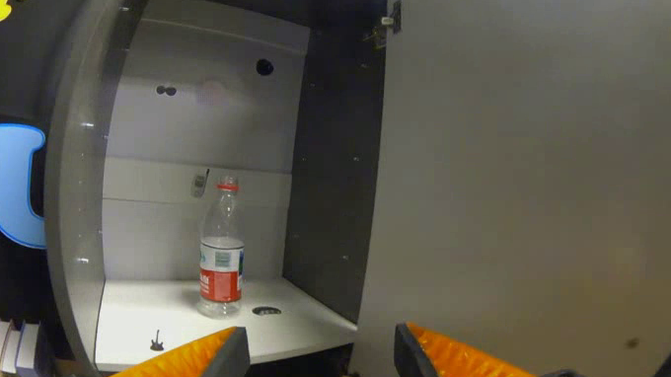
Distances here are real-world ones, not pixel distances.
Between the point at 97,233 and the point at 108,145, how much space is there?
0.170m

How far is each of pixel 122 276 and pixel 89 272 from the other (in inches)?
7.58

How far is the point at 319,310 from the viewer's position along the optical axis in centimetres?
46.7

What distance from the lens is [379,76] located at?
405 mm

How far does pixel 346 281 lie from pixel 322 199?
0.506 feet

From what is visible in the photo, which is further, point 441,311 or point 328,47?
point 328,47

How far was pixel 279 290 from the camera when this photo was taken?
53.8 centimetres

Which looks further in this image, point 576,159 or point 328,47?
point 328,47

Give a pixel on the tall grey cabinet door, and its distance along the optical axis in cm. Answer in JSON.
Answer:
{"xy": [542, 177], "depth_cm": 22.2}

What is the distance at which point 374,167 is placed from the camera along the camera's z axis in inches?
16.00

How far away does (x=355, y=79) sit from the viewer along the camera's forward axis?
451mm

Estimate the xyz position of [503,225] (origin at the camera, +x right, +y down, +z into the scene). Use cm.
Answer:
(14.9, 3.8, 25.0)

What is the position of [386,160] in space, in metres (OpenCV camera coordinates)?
(0.063, -0.039, 0.383)

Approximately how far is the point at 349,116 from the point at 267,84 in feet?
0.692

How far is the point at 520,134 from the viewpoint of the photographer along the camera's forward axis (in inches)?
9.40

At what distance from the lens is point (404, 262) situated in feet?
1.142

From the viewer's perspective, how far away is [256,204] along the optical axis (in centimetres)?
57.0

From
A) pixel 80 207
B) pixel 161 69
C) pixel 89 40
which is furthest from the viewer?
pixel 161 69
